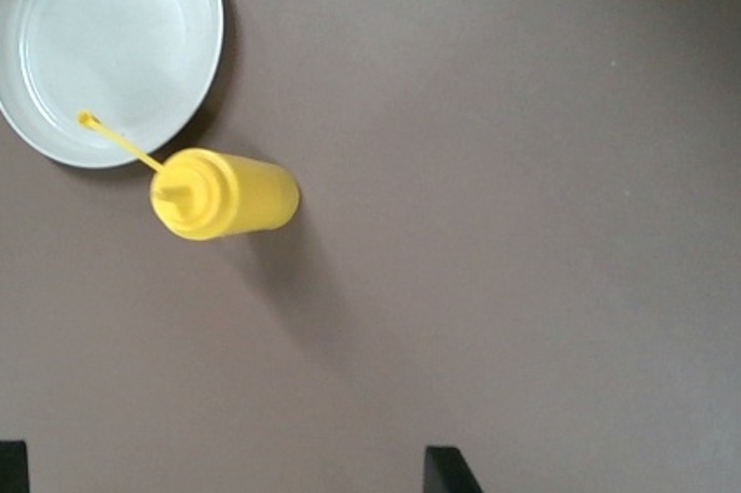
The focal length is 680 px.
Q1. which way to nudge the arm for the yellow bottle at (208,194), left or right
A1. left

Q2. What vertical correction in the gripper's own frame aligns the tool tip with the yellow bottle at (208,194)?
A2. 50 mm up

